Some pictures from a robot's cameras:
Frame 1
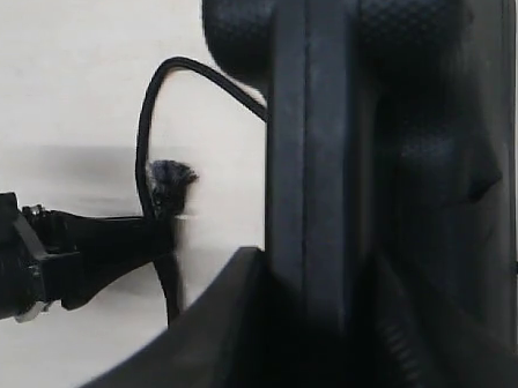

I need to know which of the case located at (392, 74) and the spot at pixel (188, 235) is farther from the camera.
The spot at pixel (188, 235)
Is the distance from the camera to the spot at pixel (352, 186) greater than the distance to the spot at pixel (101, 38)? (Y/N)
N
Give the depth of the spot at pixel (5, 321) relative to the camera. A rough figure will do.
465 mm
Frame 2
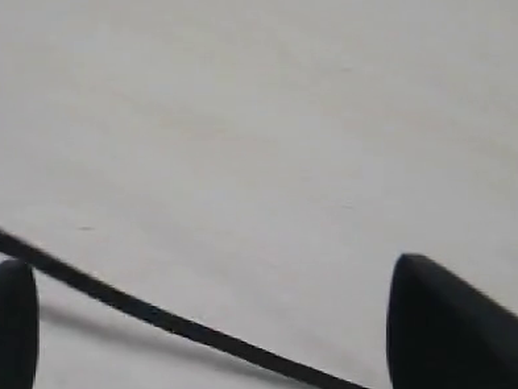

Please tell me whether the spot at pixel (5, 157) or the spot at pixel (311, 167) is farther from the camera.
The spot at pixel (311, 167)
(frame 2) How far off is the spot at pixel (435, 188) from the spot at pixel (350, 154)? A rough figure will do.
50 mm
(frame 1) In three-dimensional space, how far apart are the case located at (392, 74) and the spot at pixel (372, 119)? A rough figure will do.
10 mm
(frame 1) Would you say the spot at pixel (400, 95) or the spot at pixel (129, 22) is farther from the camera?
The spot at pixel (129, 22)
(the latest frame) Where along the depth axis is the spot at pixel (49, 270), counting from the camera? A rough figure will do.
264 mm
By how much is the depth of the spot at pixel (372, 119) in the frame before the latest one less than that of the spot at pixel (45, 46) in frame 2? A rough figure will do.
207 mm
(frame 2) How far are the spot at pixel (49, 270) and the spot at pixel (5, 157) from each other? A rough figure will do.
57 mm
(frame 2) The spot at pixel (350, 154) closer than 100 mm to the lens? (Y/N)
N
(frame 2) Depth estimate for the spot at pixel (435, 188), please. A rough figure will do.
360 mm
